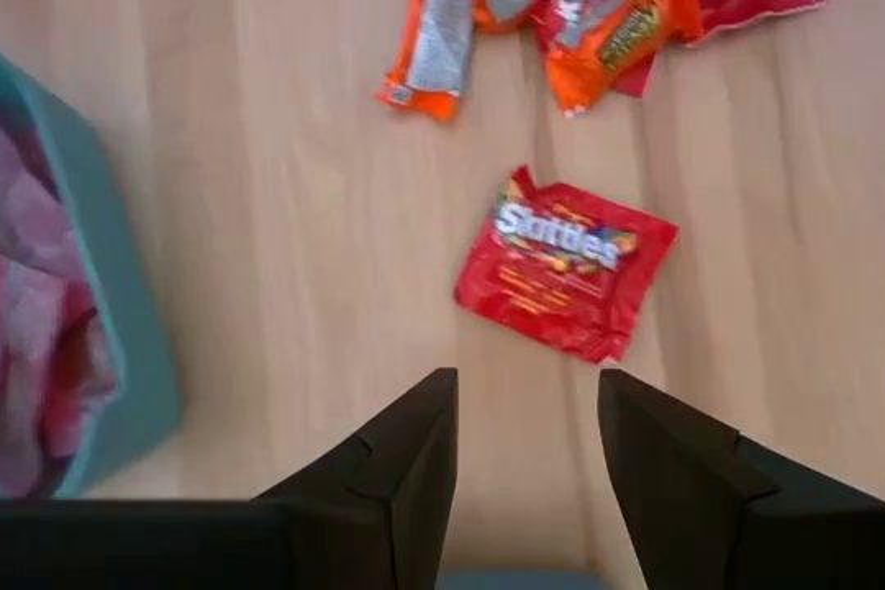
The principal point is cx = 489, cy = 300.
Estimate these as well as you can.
Query: What move, in mm along the camera axes (x right, y down, z forward), would bring the gripper's fingertips exactly to the red pack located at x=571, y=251?
Result: [27, -41, 132]
Query: Find the displacement vector from the gripper fingertips to the orange packet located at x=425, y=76, in mm, with components along the camera axes, x right, y down, z forward.
Result: [-40, -123, 137]
